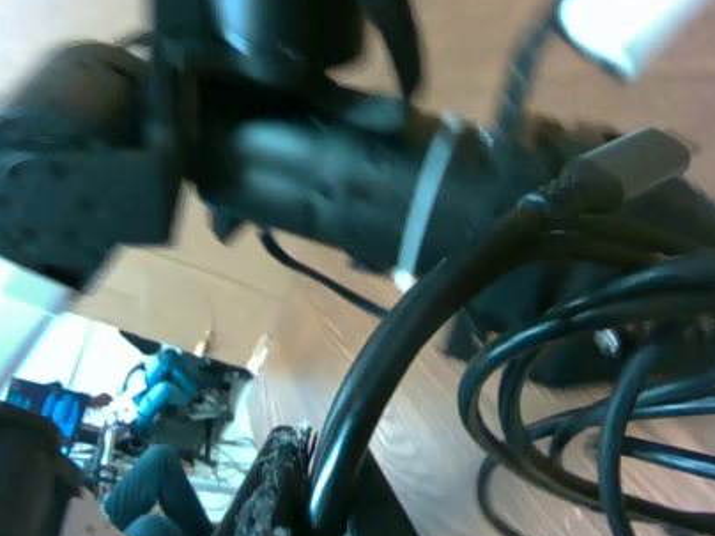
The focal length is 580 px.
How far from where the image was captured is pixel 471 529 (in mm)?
436

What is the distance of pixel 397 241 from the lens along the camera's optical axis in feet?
0.599

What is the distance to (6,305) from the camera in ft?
0.668

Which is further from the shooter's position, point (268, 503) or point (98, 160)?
point (98, 160)

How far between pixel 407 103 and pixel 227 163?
0.064 metres

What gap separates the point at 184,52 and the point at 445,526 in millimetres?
414

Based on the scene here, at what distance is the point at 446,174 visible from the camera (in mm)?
174

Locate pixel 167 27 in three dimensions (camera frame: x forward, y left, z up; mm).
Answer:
(165, 57, 72)

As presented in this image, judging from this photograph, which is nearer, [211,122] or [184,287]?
[211,122]

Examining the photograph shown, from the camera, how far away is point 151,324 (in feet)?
2.982

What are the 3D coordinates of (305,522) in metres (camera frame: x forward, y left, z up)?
(0.071, 0.006, -0.031)

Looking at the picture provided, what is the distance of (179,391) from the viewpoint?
2744mm

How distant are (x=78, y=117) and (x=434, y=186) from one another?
109 millimetres

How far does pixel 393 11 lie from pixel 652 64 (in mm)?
349

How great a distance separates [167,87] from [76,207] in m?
0.048

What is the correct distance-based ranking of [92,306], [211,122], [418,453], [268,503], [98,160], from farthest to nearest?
[92,306]
[418,453]
[211,122]
[98,160]
[268,503]

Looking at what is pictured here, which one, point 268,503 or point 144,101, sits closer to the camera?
point 268,503

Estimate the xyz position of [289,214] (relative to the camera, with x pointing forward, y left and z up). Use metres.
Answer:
(0.192, 0.023, 0.018)

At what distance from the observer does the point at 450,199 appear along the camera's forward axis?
0.569 feet

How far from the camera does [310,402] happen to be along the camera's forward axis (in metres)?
0.762

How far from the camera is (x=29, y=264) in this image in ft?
0.629

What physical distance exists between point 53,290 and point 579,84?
45.9cm

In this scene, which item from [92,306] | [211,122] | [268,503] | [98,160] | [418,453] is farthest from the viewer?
[92,306]
